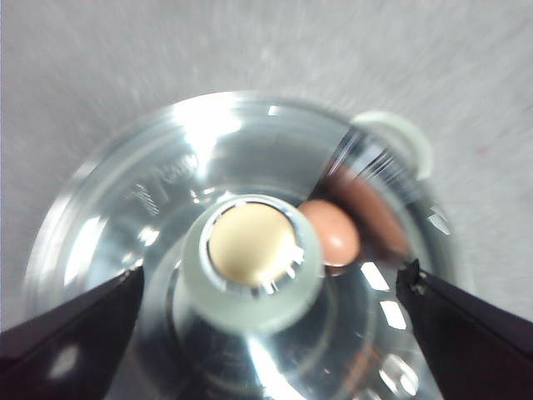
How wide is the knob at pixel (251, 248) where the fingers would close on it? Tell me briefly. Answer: About 4.0 cm.
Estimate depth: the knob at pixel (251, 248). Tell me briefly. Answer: Close to 17.4 cm.
